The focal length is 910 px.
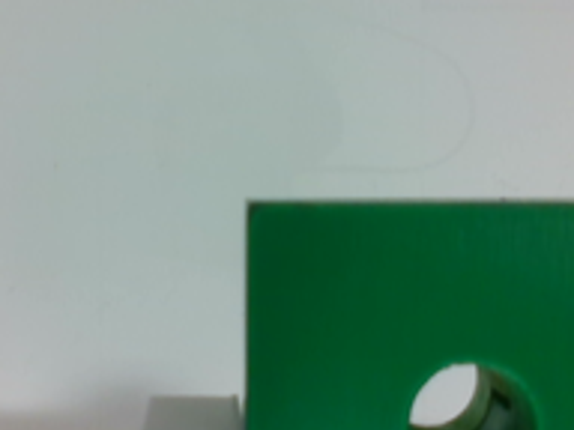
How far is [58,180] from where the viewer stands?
0.374m

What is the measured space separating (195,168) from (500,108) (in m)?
0.130

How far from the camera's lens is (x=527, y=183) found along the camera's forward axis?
1.295ft

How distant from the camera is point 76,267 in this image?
37.7cm

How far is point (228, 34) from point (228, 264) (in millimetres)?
96

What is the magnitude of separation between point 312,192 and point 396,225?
0.351 m

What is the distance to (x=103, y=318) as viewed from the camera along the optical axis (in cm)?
37.9

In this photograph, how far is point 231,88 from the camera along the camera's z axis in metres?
0.379

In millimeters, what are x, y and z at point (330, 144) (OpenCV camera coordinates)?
(18, -29, 385)

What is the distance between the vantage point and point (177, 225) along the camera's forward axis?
1.248ft

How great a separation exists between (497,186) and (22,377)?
214 millimetres

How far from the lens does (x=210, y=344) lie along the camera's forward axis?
1.261 ft

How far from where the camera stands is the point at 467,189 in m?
0.392

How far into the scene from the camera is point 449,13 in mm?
387

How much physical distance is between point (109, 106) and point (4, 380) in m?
0.122

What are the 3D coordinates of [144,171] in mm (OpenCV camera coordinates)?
(-59, -18, 378)

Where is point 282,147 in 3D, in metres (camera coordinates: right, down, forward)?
(-0.002, -0.028, 0.383)
